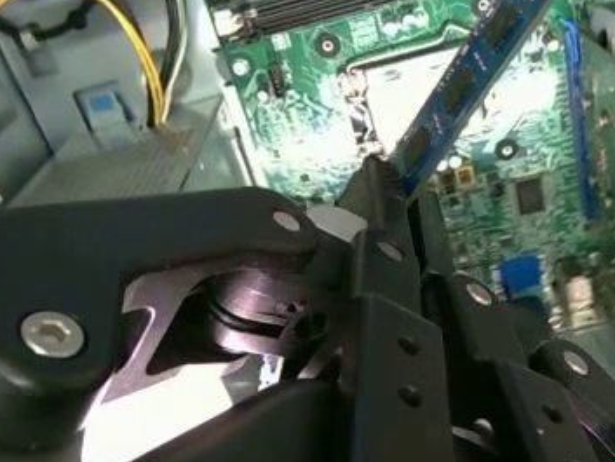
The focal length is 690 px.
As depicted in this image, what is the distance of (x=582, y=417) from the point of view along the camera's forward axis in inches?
4.34

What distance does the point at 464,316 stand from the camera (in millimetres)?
117

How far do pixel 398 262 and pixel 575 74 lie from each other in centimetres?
23.9

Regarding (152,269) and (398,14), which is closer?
(152,269)

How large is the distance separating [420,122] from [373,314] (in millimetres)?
84

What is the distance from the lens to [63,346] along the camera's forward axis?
7.4 centimetres

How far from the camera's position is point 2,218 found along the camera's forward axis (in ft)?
0.28

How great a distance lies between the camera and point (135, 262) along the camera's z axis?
9.1 centimetres

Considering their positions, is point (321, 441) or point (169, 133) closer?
point (321, 441)

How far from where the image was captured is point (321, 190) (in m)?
0.37

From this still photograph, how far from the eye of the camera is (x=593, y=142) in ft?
1.05

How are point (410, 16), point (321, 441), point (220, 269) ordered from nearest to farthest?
point (321, 441)
point (220, 269)
point (410, 16)

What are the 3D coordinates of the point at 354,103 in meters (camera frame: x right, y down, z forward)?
(0.023, -0.062, 0.340)

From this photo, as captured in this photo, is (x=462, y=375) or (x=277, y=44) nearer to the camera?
(x=462, y=375)

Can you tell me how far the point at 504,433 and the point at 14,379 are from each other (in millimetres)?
62

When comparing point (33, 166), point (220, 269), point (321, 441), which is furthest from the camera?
point (33, 166)

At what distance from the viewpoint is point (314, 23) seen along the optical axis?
12.79 inches

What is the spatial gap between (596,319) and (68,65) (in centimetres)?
30.1

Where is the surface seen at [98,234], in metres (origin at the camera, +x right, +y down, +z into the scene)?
(-0.027, 0.001, 0.092)

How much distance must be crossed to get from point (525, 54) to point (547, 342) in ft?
0.78

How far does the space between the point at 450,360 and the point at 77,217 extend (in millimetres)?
62

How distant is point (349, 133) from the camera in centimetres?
35.1

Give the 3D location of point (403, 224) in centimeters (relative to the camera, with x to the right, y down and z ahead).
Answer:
(2.0, -0.1, 14.1)
